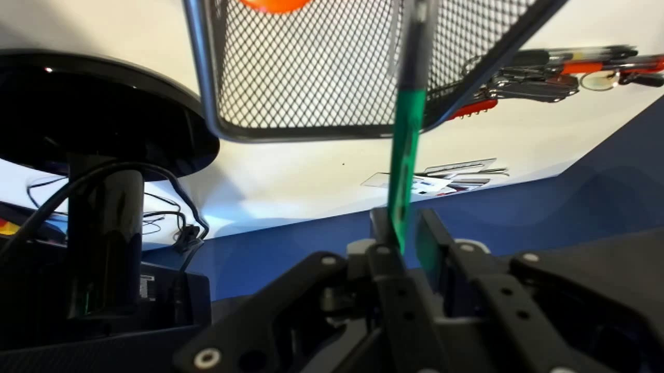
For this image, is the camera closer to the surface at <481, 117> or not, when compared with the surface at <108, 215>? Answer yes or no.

No.

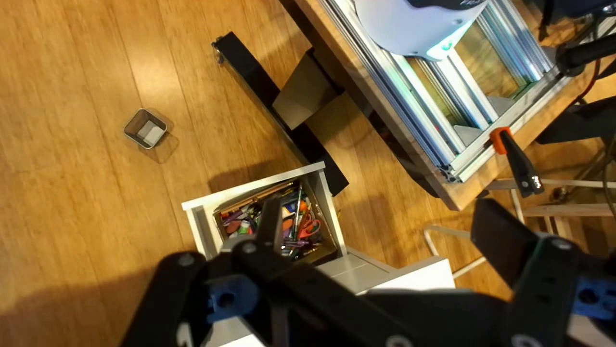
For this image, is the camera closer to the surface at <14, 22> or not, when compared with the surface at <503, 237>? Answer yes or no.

No.

